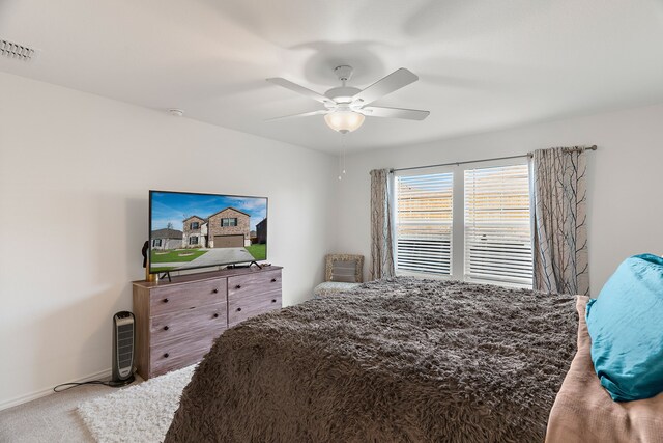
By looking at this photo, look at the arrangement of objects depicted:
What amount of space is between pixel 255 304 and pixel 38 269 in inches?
76.0

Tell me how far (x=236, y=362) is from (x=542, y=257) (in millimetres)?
3501

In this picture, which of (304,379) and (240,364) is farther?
(240,364)

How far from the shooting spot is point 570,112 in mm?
3232

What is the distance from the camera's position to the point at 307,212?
491 cm

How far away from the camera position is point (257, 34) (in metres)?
1.88

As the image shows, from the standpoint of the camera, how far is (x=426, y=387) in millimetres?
1047

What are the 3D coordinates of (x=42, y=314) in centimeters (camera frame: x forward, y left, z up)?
(253, 233, -75)

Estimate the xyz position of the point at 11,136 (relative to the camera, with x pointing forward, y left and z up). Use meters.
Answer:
(2.40, 2.45, 0.65)

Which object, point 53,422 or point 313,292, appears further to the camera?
point 313,292

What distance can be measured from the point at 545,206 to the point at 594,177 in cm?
52

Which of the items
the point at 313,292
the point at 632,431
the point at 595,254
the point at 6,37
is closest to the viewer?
the point at 632,431

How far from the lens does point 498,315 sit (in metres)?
1.86

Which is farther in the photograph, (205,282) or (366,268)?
(366,268)

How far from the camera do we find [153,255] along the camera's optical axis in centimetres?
294

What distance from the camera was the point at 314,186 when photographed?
5020mm

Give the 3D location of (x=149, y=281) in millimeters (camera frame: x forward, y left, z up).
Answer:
(2986, 1738, -574)

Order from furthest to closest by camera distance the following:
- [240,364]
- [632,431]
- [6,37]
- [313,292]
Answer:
[313,292] > [6,37] > [240,364] > [632,431]

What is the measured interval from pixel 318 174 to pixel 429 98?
2.53 m

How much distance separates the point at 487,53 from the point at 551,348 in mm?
1814

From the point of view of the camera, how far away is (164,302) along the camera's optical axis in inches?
111

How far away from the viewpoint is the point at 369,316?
1.81 m

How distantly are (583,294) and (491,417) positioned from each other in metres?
3.30
